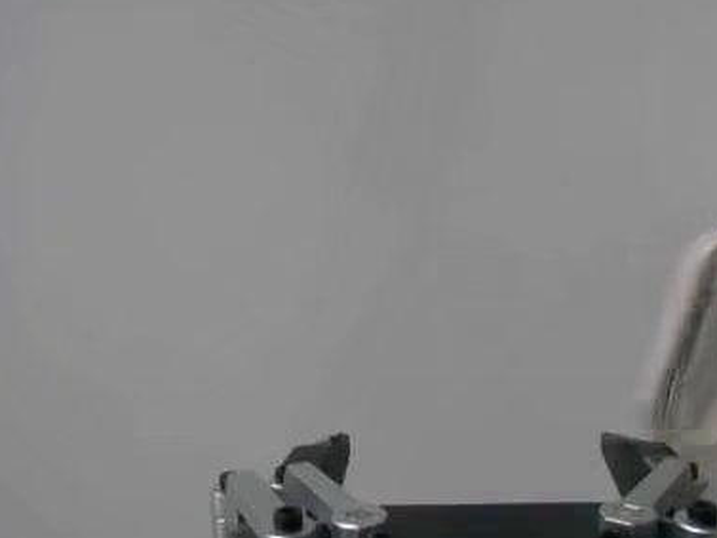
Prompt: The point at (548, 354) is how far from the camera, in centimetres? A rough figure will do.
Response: Roughly 54 centimetres.

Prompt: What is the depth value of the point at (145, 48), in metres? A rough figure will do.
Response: 0.59 metres.

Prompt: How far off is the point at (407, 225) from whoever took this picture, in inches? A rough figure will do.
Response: I'd estimate 22 inches.

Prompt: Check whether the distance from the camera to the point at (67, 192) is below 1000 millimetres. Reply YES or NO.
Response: YES

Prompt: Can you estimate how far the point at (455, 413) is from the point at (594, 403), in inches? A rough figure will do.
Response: About 5 inches, straight-line.

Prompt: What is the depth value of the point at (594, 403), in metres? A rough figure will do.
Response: That's 0.54 metres.

